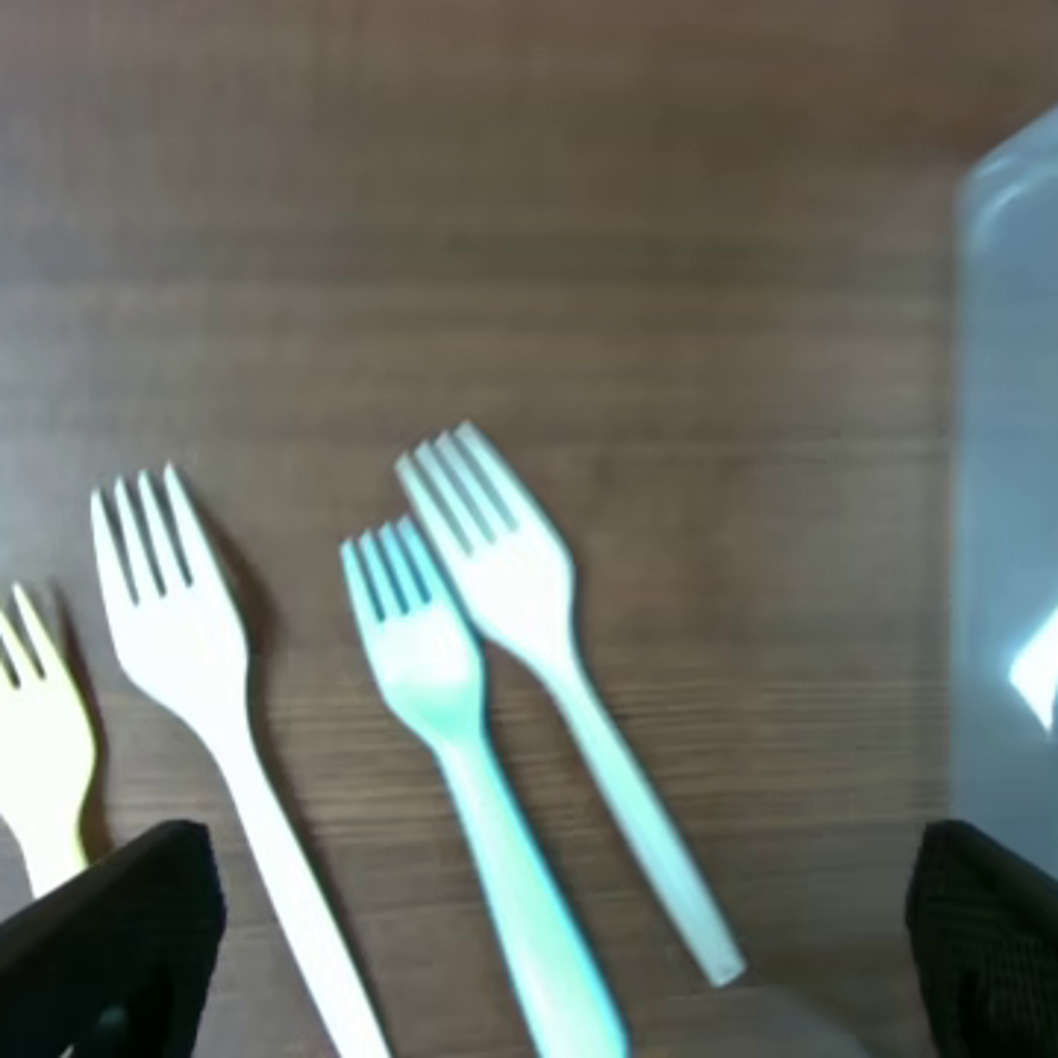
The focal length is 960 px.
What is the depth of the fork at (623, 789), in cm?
26.1
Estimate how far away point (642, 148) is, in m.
0.261
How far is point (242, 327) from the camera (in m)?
0.239
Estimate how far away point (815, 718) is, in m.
0.270
